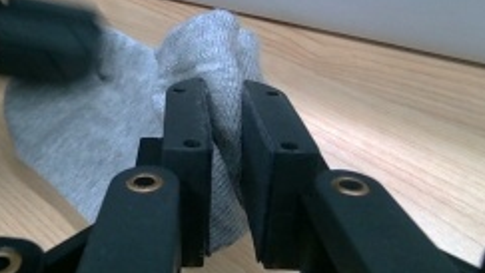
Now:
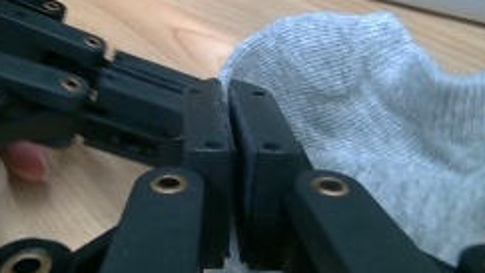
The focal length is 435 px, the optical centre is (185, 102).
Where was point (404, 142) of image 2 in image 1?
hidden
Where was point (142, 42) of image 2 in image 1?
hidden
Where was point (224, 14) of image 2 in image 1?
hidden
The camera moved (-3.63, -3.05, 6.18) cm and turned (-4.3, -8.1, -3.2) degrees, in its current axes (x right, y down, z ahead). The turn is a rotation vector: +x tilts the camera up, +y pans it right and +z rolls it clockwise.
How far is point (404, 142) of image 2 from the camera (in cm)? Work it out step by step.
In image 1: hidden, so can't triangulate
Depth by eye ~ 11.2 cm
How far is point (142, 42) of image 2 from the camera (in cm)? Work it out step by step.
In image 1: hidden, so can't triangulate
Depth by eye ~ 19.9 cm
